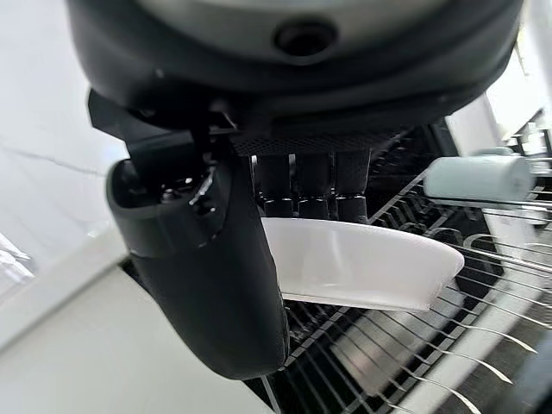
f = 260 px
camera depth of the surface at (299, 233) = 104 millimeters
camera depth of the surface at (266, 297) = 72 millimeters
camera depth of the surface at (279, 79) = 45 millimeters
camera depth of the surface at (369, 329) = 453 millimeters
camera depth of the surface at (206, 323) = 67 millimeters
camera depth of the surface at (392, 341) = 466 millimeters
